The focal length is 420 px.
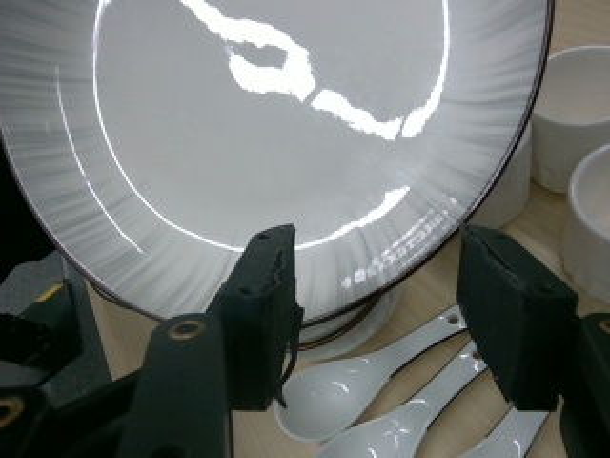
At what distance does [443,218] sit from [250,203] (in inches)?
2.74

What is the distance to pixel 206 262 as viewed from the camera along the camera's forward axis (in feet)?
0.482

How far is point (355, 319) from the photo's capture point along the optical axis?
0.666 feet

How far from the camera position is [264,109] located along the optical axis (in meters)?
0.147

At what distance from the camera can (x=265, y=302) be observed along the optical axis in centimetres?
7.2

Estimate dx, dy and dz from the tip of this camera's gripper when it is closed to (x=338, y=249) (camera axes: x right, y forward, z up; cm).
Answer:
(-0.8, 1.7, 0.0)

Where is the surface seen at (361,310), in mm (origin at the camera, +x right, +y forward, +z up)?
(28, 203, -40)

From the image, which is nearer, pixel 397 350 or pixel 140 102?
pixel 140 102

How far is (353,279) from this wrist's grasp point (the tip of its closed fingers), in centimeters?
1.2

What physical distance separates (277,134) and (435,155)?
0.185 feet

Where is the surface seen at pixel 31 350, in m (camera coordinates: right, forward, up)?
(-0.820, 1.321, -0.365)

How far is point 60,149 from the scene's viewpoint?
0.163 metres

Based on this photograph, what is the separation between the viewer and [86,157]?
6.46 inches

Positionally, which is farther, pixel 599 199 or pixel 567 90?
pixel 567 90

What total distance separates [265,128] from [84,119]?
0.074 metres

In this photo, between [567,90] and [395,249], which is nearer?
[395,249]

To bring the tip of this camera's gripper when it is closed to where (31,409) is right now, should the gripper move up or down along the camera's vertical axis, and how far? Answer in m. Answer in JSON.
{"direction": "down", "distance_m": 0.017}

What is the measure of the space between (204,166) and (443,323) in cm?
16.1

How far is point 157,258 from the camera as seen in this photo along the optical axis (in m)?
0.149

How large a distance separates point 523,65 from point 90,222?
0.484 feet

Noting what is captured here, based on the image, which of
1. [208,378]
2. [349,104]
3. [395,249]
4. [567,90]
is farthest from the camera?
[567,90]

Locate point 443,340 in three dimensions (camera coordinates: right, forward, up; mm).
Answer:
(80, 231, -64)

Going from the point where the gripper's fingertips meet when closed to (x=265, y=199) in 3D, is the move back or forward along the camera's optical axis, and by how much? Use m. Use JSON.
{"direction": "forward", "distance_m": 0.035}

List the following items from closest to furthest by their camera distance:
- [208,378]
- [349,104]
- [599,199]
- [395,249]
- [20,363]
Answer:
[208,378], [395,249], [349,104], [599,199], [20,363]

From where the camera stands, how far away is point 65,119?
6.53 inches

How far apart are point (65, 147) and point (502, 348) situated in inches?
6.44

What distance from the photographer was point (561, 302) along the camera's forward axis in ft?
0.205
